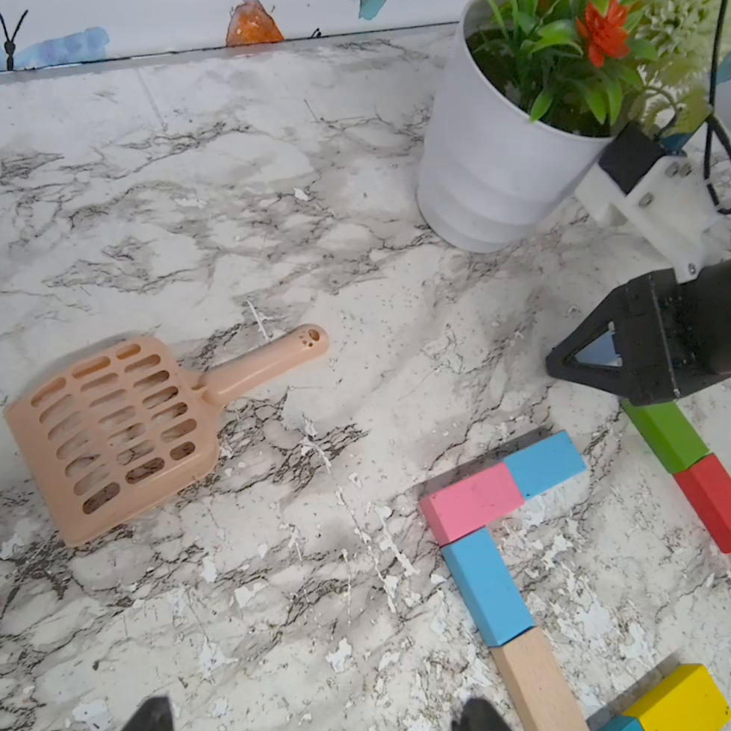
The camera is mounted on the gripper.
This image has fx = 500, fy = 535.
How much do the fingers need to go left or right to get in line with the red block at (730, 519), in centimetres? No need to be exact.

29 cm right.

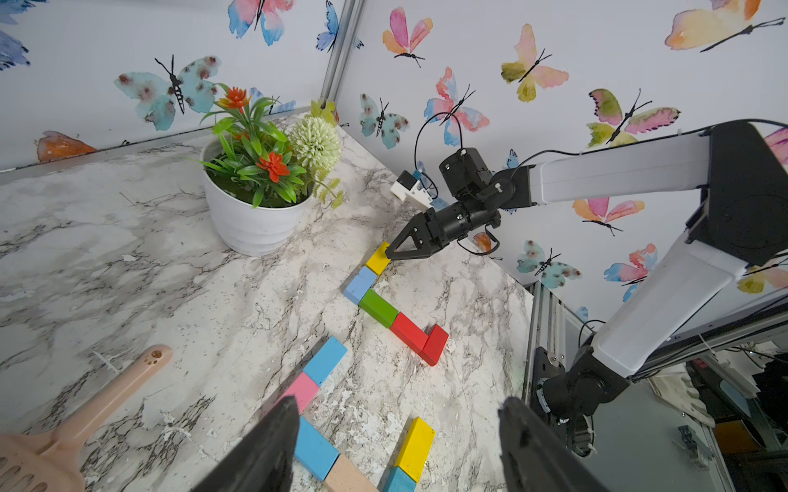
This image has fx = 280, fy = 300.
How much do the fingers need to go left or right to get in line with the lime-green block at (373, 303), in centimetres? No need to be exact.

4 cm left.

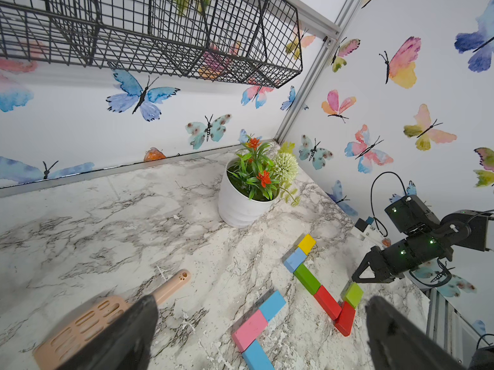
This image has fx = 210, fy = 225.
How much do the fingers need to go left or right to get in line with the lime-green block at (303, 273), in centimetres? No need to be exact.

10 cm right.

